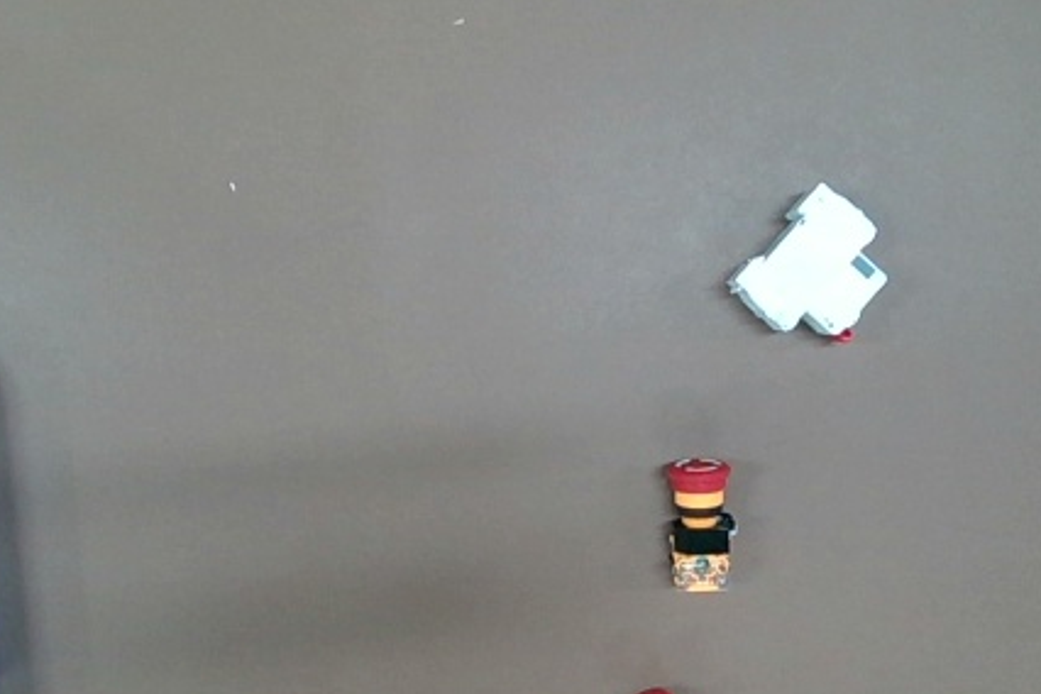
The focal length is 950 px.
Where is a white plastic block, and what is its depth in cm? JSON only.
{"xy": [814, 277], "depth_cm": 54.0}
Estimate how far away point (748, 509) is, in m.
0.591
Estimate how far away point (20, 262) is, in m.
0.579
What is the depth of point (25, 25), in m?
0.559
